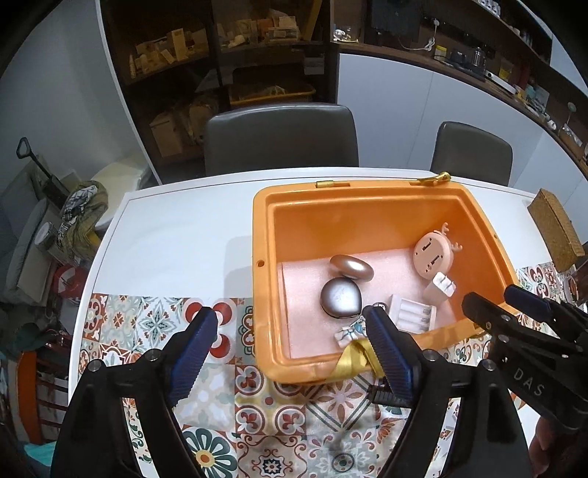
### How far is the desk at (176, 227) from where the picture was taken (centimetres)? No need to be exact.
roughly 41 cm

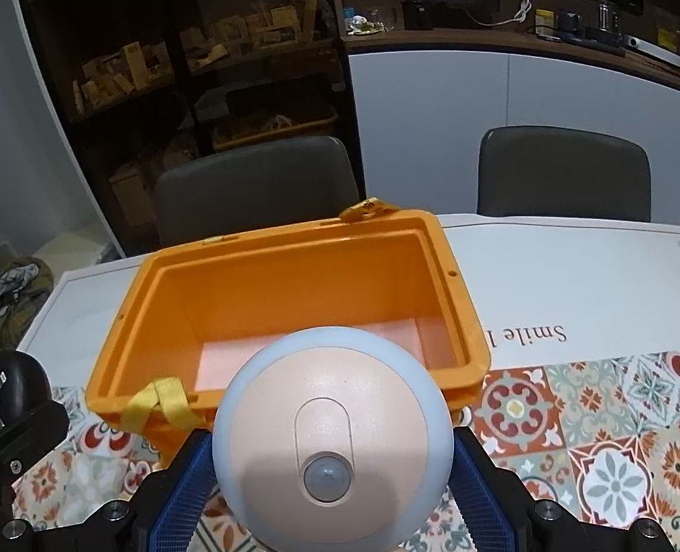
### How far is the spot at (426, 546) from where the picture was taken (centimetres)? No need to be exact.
roughly 25 cm

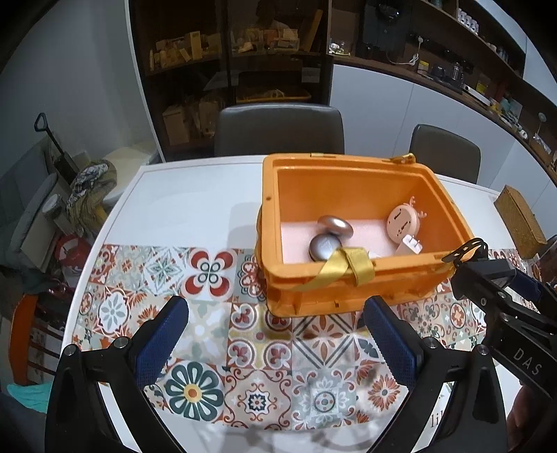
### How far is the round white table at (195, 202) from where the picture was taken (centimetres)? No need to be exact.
roughly 45 cm

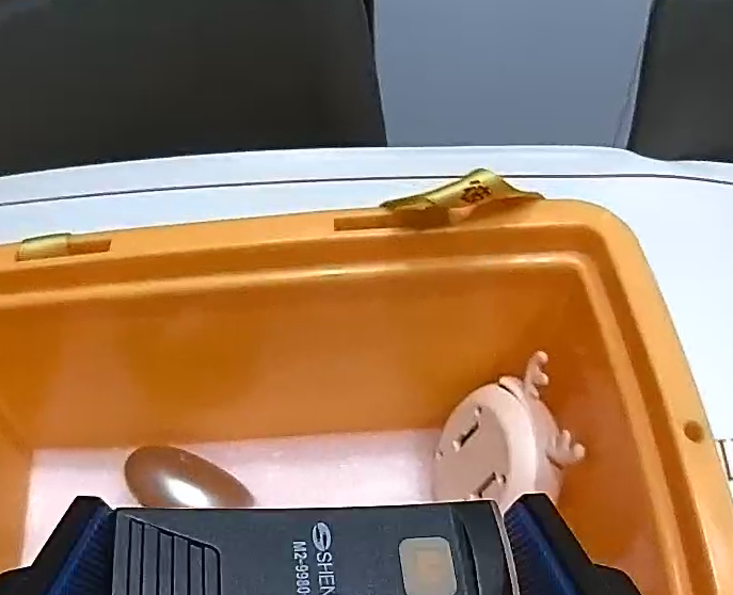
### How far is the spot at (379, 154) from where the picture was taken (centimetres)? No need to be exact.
roughly 48 cm

